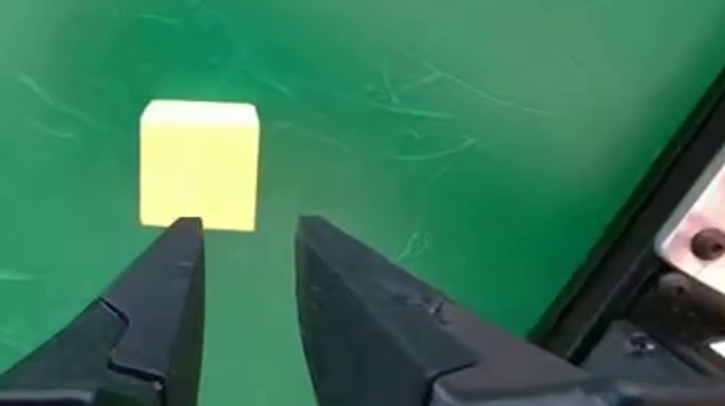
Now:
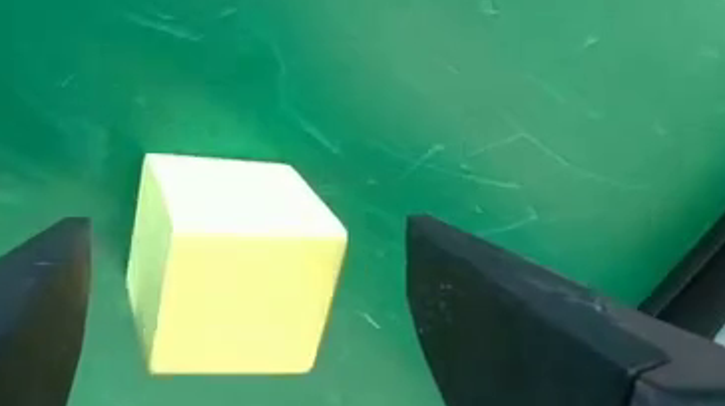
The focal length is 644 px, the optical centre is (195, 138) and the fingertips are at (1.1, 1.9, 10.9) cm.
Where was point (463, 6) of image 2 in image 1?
out of view
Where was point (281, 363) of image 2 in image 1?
[233, 222]
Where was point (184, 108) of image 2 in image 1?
[175, 69]
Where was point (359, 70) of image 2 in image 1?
[294, 34]
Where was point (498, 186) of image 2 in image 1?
[431, 116]
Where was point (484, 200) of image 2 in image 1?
[421, 128]
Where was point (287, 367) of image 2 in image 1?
[238, 226]
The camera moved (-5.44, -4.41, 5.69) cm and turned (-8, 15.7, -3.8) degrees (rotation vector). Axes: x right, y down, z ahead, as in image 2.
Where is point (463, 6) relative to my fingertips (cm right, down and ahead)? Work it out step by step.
In image 1: out of view, so can't triangulate
Depth by eye: about 13.4 cm
Right of the camera = (x - centre x) * depth / focal length = (463 - 195) * 13.4 / 644 = 5.6 cm
Down from the camera = (y - centre y) * depth / focal length = (6 - 138) * 13.4 / 644 = -2.7 cm
From the fingertips = (right, down, depth) - fingertips = (5.6, -2.7, 13.4) - (1.1, 1.9, 10.9) = (4.5, -4.6, 2.5) cm
Between the fingers? no
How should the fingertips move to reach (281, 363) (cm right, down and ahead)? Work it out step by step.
In image 1: (233, 222)
Lens distortion: small
Corrected for the turn = (233, 222) rotated by (8, -15.7, 3.8) degrees = (52, 128)
Parallax in y = 128 - 363 = -235 px
Pixels from centre = 128 - 138 = -10 px
Depth = (focal length * move down - pixels from centre * move ahead) / parallax = (644 * (-4.41) - (-10) * 5.69) / (-235) = (-2840.04 - (-56.9)) / (-235) = -2783.14 / (-235) = 11.8 cm
Right of the camera = (x - centre x) * depth / focal length = (281 - 195) * 11.8 / 644 = 1.6 cm
Down from the camera = (y - centre y) * depth / focal length = (363 - 138) * 11.8 / 644 = 4.1 cm
From the fingertips = (right, down, depth) - fingertips = (1.6, 4.1, 11.8) - (1.1, 1.9, 10.9) = (0.5, 2.2, 0.9) cm
Between the fingers? no
